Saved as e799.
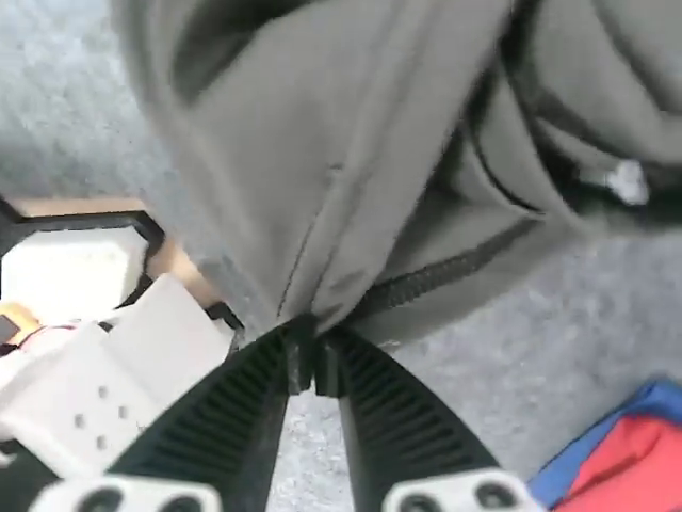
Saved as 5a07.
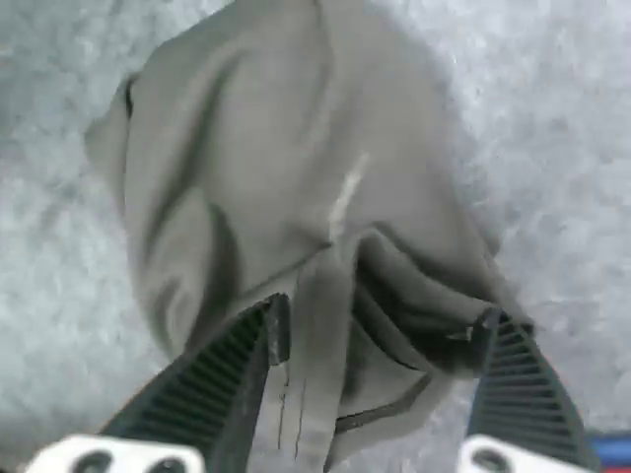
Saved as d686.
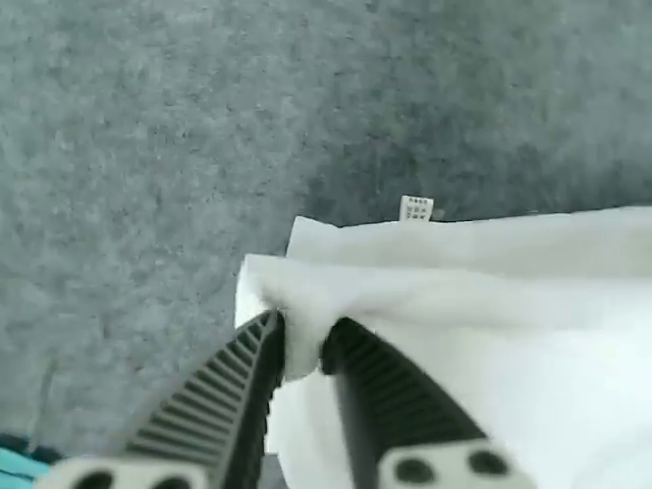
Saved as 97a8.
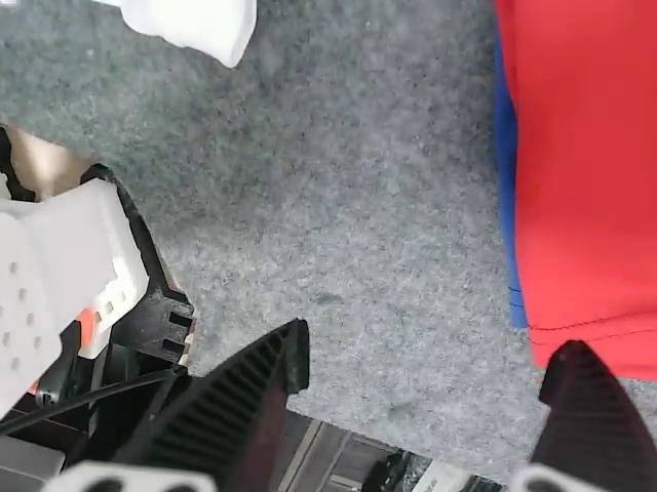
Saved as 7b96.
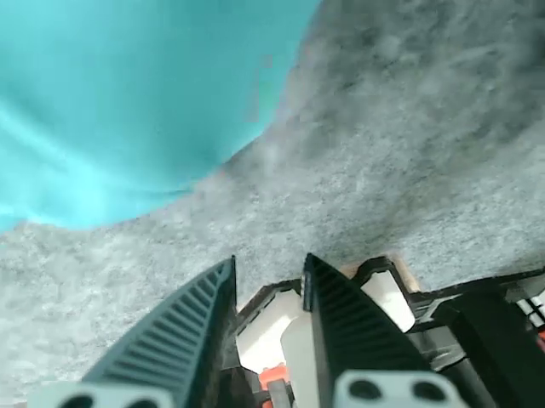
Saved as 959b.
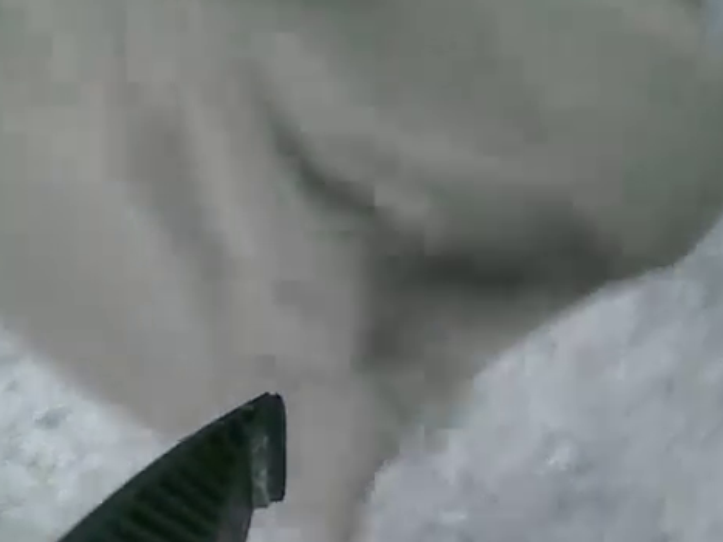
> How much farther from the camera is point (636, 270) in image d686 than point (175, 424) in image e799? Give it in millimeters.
119 millimetres
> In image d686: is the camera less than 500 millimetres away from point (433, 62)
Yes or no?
Yes
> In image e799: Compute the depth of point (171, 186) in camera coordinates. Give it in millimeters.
190 millimetres
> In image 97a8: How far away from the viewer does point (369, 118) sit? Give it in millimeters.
190 millimetres
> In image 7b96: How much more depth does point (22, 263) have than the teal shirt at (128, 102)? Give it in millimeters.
51 millimetres
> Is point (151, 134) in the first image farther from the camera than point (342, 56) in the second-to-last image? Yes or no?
Yes
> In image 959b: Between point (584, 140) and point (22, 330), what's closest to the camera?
Point (584, 140)
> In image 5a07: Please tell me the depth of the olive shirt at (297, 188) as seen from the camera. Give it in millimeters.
185 millimetres
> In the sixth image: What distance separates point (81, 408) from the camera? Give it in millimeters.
203 millimetres
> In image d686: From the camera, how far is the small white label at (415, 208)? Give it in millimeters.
215 millimetres
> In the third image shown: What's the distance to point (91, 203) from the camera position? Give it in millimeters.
203 millimetres
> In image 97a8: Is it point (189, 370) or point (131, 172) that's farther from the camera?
Point (189, 370)
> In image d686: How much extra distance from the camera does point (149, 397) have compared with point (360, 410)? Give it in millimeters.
117 millimetres
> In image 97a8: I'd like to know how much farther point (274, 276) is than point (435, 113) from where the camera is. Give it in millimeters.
34 millimetres
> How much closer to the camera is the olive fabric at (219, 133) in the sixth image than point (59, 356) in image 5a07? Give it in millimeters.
35 millimetres
